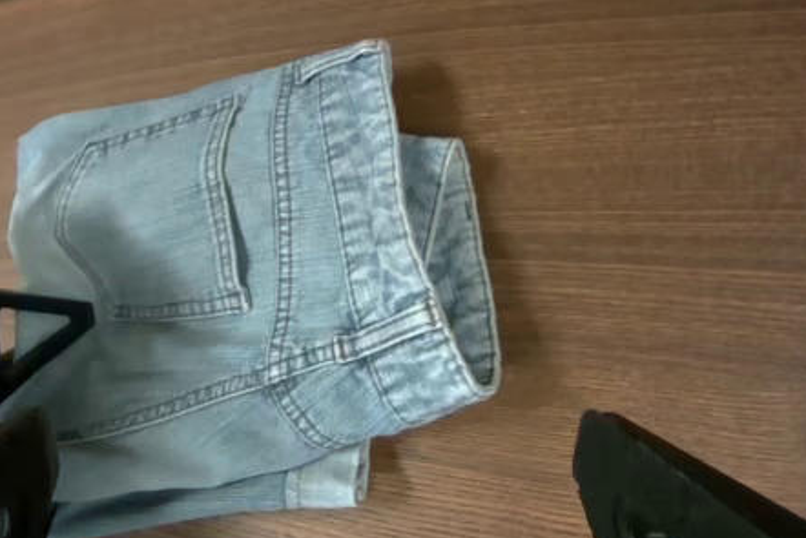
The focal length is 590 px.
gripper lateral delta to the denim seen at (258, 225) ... 3.8 centimetres to the left
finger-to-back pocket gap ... 27.3 centimetres
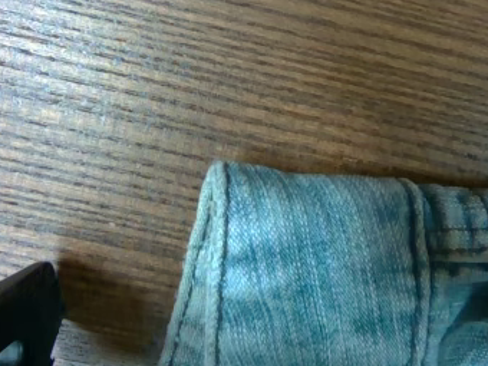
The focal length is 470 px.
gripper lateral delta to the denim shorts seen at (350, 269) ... 1.4 centimetres to the right
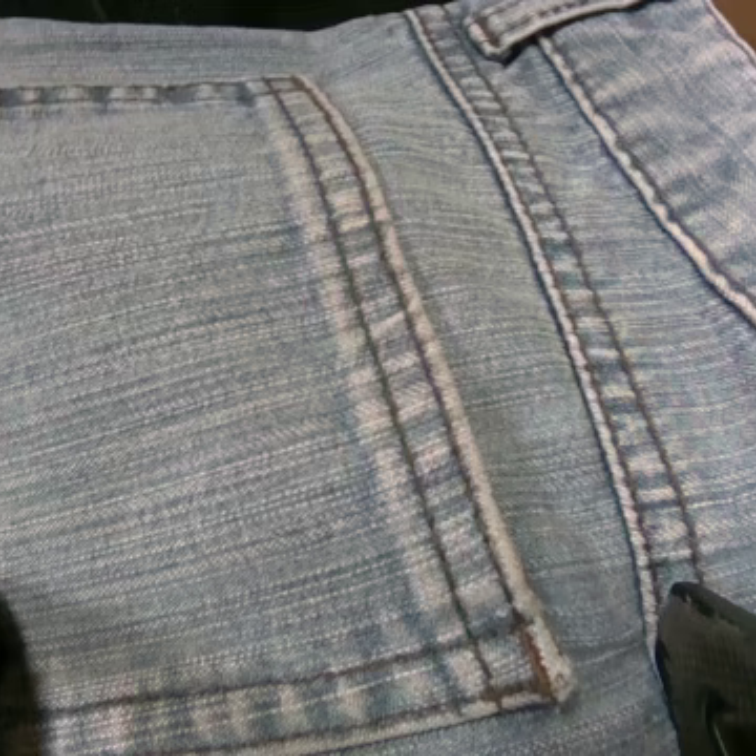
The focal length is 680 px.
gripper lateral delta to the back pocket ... 4.7 centimetres to the left
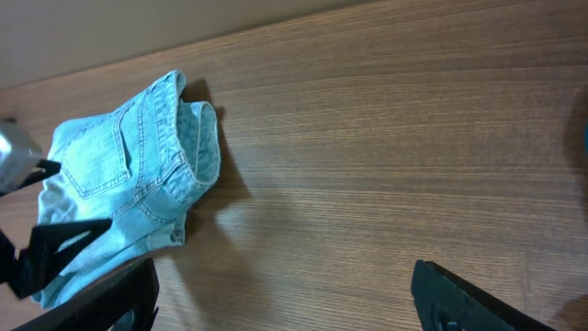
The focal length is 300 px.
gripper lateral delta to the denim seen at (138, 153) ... 18.4 centimetres to the left
